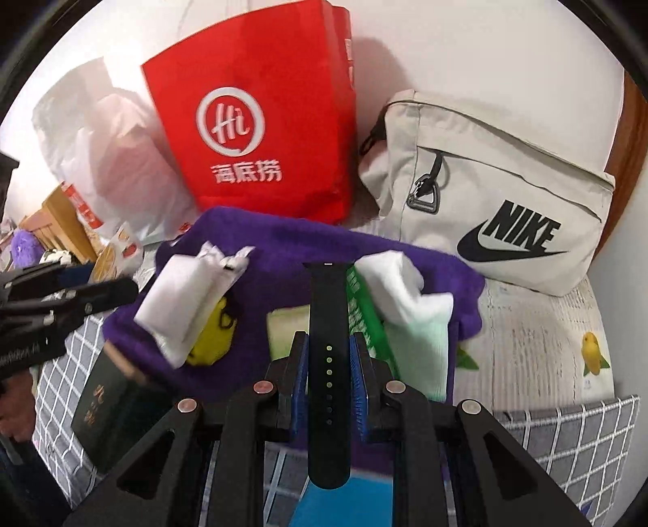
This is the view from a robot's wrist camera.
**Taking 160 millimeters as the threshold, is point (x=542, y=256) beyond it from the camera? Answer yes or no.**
Yes

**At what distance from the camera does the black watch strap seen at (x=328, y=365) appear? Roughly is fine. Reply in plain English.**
Roughly 115 millimeters from the viewpoint.

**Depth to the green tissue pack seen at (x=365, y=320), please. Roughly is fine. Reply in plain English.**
It's roughly 197 millimeters from the lens.

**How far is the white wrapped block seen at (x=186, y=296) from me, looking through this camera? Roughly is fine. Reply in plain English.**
The white wrapped block seen at (x=186, y=296) sits about 195 millimeters away.

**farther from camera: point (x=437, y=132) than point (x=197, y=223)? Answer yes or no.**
No

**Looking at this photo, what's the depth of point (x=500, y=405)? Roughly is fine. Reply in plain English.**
Maybe 168 millimeters.

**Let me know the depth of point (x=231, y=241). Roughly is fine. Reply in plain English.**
About 307 millimeters from the camera.

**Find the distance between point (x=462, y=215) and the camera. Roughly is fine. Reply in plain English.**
That's 212 millimeters.

